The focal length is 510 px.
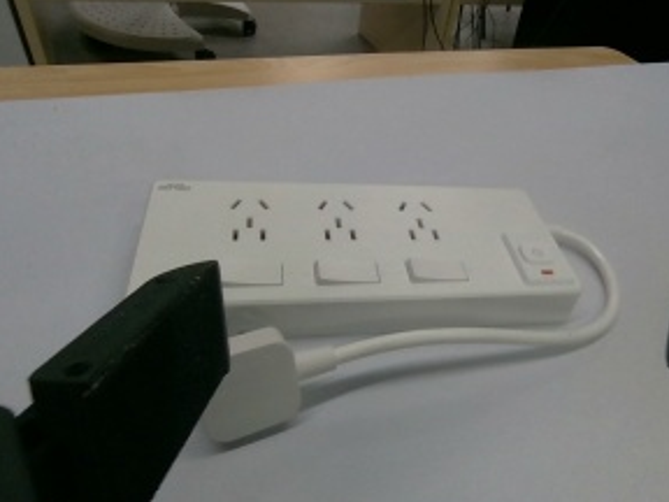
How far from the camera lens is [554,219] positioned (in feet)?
1.06

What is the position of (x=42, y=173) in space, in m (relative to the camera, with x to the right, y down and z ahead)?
(-0.166, -0.045, 0.310)

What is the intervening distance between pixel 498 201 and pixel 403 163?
0.09m

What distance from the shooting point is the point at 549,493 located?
191mm

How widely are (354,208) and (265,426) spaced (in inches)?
4.81

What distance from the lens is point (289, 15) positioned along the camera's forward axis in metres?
2.31

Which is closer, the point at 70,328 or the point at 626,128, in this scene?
the point at 70,328

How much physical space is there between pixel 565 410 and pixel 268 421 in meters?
0.13

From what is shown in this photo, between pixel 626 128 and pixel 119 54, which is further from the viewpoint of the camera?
pixel 119 54

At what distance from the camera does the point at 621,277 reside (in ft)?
0.95

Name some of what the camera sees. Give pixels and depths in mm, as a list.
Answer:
- strip [349, 252]: 246 mm

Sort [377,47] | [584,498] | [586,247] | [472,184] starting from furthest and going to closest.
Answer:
[377,47] > [472,184] > [586,247] > [584,498]

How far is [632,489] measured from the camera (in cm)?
19.4

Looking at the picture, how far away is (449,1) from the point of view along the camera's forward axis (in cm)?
164.9

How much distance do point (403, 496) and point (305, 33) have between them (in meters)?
2.23

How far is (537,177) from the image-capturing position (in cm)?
35.9

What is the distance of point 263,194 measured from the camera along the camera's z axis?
0.894 feet

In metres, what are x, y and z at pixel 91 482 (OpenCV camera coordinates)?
(-0.030, 0.029, 0.066)
